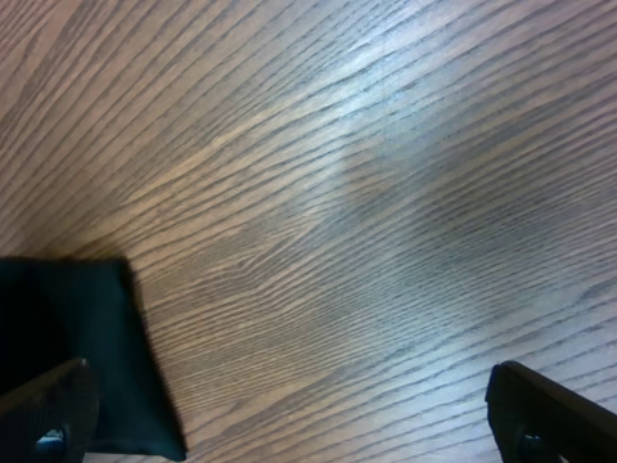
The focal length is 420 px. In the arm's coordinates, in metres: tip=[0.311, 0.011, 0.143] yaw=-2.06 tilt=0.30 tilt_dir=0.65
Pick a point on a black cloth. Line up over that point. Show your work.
Black cloth: at (8, 315)
Spot straight below the gripper: (367, 214)
Gap right in the image: about -0.265 m
Gap up in the image: about -0.097 m
Image right, in the arm's axes = (cos(yaw), sin(yaw)) = (cos(-2.06), sin(-2.06)) = (-0.470, -0.883)
Image up, in the arm's axes = (-sin(yaw), cos(yaw)) = (0.883, -0.470)
Move = gap right * image right + gap up * image up = -0.265 * (-0.470, -0.883) + (-0.097) * (0.883, -0.470) = (0.039, 0.280) m
Target = tip + move = (0.311, 0.011) + (0.039, 0.280) = (0.350, 0.291) m
Length of the move = sqrt(0.039^2 + 0.280^2) = 0.283 m
Already lined up (within 0.02 m)? 0.283 >= 0.02, so no
